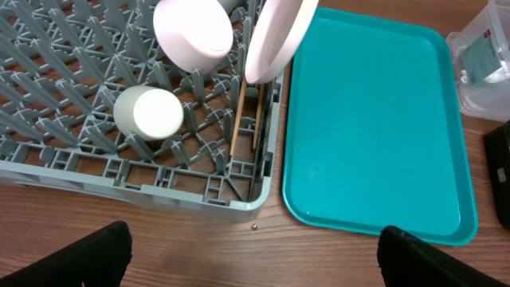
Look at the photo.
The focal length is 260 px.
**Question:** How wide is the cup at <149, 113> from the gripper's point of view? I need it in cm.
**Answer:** That'd be about 6.1 cm.

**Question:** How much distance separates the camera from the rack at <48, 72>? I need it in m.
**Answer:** I'd estimate 0.410 m.

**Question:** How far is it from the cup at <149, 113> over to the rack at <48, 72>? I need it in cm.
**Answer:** Approximately 25.7 cm.

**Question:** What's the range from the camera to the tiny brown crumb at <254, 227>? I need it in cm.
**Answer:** Estimated at 36.6 cm.

